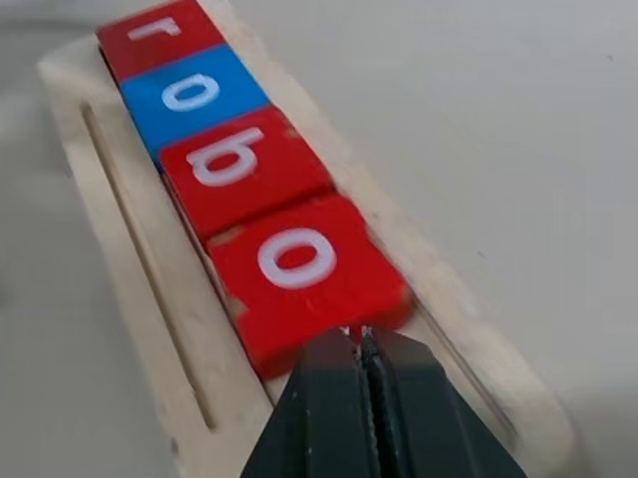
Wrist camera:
Between the tray at (118, 225) and point (176, 168), how far is it, in m? Tell me briefly.
Estimated: 0.018 metres.

For point (319, 180) and point (177, 27), which is farther from the camera? Answer in a sentence.
The more distant is point (177, 27).

